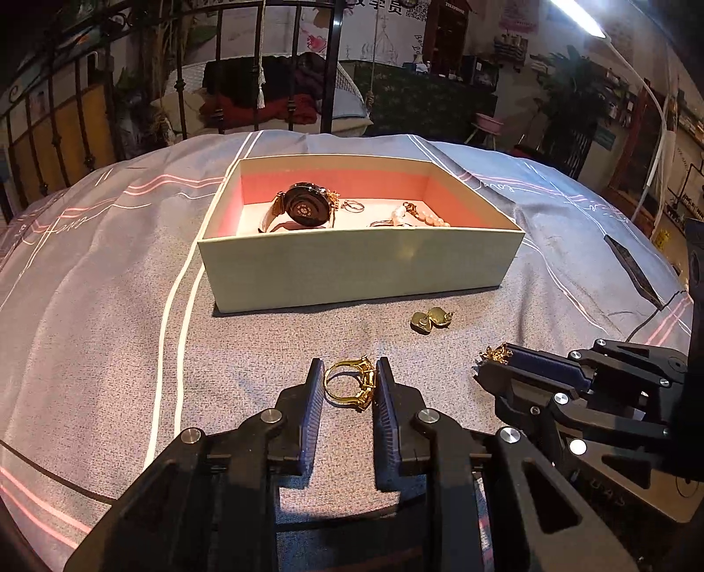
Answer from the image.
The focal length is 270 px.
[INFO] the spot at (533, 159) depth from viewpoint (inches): 60
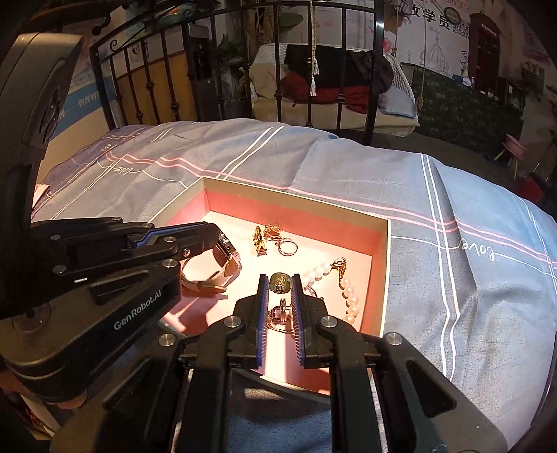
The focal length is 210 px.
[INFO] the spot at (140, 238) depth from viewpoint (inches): 4
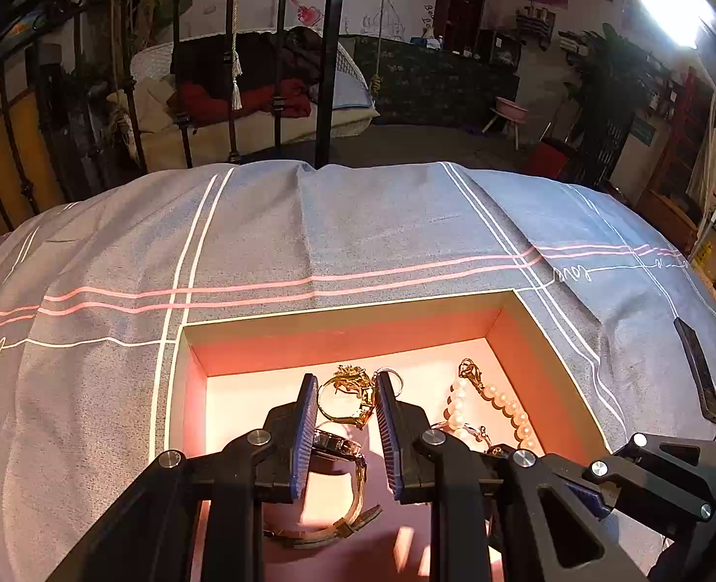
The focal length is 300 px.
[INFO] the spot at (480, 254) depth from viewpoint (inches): 11
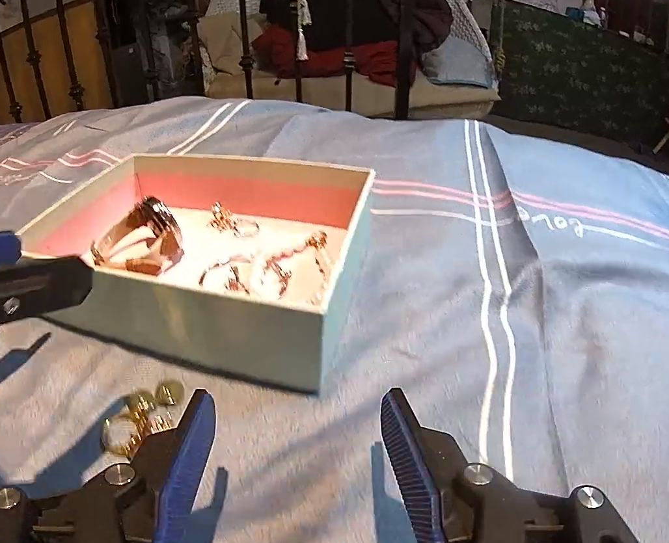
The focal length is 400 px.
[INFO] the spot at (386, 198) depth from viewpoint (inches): 13
